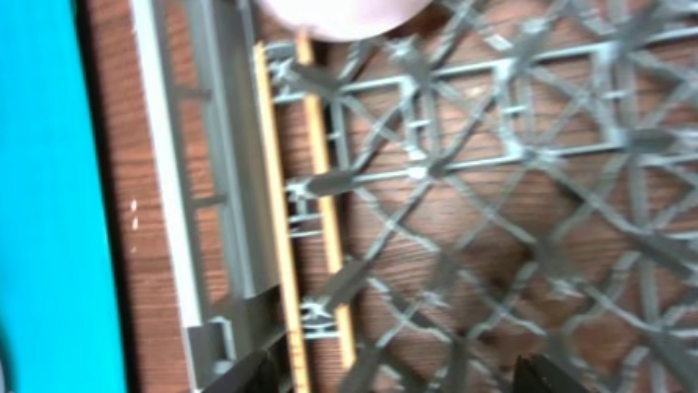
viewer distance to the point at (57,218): 36.8 cm
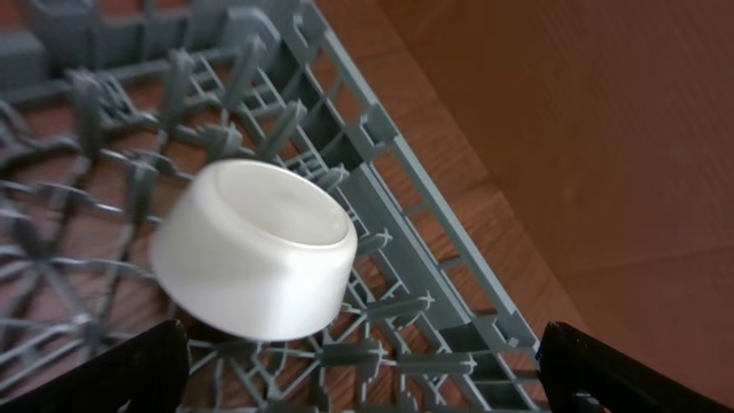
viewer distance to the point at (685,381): 42.4 cm
